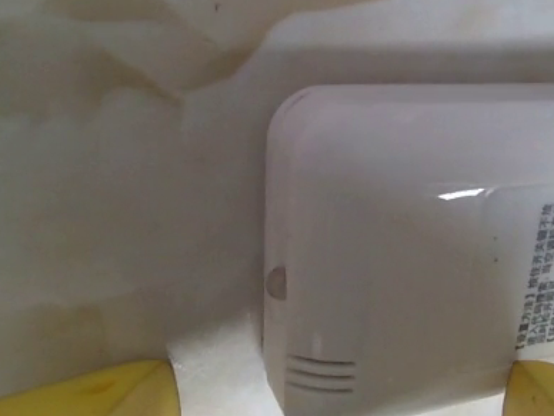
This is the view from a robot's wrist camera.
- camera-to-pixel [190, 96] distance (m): 0.08
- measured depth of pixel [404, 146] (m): 0.07
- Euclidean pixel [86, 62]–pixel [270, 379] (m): 0.05
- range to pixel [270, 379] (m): 0.09
